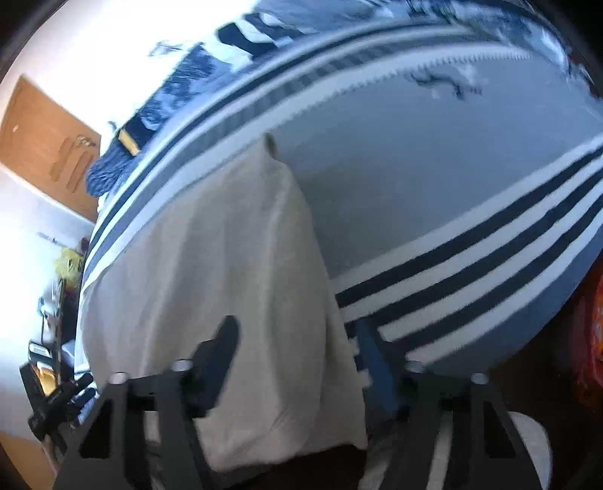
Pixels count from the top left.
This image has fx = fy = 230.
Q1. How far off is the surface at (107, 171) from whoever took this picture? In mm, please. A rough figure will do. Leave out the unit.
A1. 786

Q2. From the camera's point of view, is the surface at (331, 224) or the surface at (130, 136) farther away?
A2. surface at (130, 136)

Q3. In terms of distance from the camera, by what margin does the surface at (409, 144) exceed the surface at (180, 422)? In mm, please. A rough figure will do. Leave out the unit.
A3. 133

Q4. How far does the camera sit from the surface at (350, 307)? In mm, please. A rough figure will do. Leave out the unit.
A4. 152

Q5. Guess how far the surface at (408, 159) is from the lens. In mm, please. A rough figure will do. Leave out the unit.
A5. 172

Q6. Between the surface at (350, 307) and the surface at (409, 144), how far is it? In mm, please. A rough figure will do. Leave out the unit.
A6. 157

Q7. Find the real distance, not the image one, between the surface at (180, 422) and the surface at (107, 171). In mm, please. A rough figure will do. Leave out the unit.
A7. 1257

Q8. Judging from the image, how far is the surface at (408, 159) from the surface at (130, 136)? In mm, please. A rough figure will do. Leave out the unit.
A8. 1117

